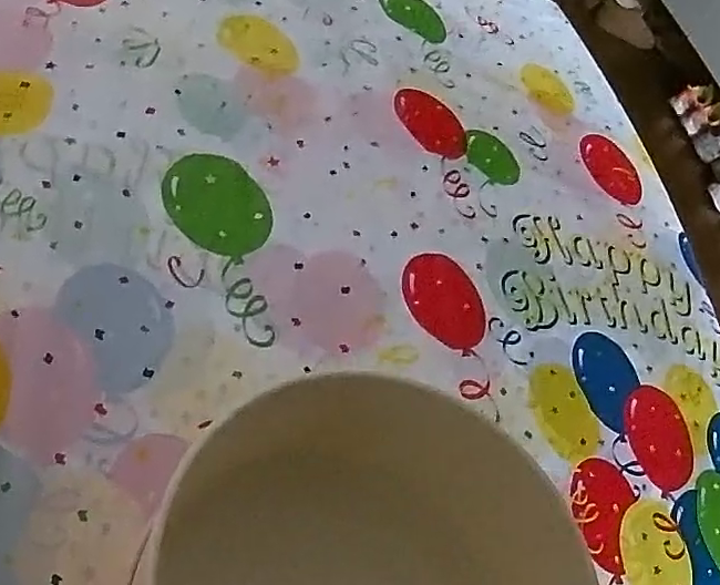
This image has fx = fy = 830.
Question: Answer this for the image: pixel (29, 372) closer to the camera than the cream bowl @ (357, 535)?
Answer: No.

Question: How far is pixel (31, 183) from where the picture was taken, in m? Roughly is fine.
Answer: ~0.30 m.

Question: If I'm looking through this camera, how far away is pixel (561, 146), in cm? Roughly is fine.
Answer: ~48 cm.

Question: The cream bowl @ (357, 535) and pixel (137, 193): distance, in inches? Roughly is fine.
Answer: ~7 in.

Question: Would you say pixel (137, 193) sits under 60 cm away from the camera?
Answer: Yes.

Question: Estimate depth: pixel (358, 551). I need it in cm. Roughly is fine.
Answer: ~20 cm.

